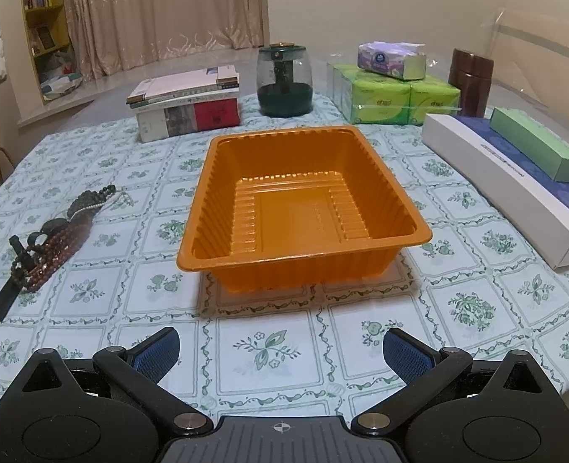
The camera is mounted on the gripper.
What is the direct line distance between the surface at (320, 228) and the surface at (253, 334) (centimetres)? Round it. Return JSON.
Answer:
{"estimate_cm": 15}
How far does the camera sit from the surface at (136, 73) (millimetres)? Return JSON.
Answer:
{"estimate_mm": 1567}
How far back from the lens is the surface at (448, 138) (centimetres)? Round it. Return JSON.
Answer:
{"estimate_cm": 45}
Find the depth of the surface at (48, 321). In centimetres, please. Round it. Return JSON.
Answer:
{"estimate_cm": 26}
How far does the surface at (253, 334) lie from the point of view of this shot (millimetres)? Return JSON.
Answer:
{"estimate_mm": 252}
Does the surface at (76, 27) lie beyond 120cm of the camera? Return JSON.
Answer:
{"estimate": true}
